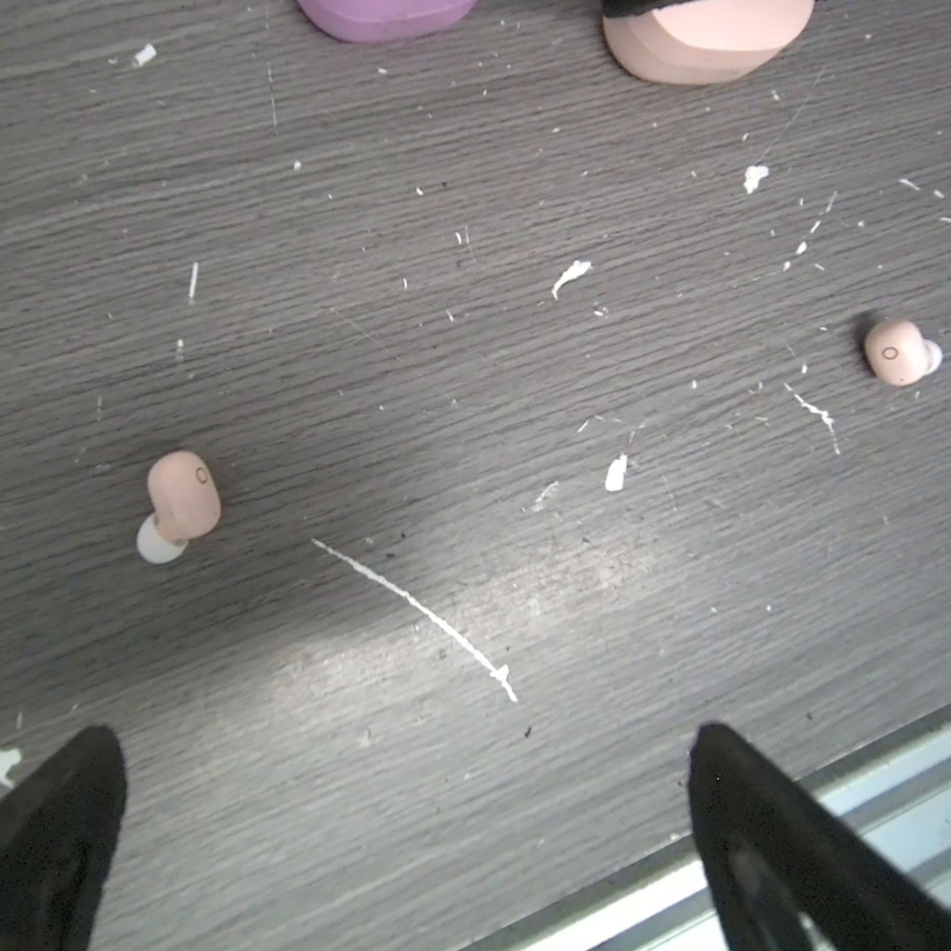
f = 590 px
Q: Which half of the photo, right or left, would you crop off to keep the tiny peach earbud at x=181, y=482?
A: right
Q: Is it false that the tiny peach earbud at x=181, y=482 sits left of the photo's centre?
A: no
